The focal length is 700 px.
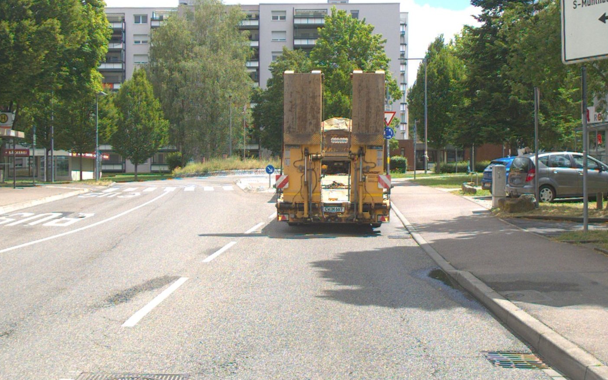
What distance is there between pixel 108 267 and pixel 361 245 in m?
5.19

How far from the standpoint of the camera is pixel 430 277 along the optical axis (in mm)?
9968

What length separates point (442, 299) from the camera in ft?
27.7

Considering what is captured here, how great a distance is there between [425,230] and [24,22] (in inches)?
879

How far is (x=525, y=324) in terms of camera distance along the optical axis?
6720 millimetres

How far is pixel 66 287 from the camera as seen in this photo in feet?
28.7

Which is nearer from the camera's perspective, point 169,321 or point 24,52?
point 169,321

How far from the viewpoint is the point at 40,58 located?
28.6 meters

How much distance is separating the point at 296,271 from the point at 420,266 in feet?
6.76

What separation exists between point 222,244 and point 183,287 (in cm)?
463

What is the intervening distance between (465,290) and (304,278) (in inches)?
85.3

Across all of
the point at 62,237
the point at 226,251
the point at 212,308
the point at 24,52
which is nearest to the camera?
the point at 212,308

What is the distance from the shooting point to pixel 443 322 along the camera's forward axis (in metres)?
7.06

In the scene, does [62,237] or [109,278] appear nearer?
[109,278]

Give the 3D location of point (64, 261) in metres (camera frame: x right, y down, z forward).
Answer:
(-3.63, 1.04, 10.69)

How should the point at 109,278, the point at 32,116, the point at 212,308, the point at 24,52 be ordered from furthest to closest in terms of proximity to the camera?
the point at 32,116
the point at 24,52
the point at 109,278
the point at 212,308

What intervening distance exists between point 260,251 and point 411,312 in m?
5.41

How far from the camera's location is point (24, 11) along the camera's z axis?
28017 mm

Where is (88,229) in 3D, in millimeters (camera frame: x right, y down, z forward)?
(-4770, 839, 15600)

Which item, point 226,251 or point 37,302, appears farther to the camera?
point 226,251

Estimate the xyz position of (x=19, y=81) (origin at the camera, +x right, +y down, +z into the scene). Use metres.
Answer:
(-12.80, -4.64, 31.37)

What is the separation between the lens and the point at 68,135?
147 ft

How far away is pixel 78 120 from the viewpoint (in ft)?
146
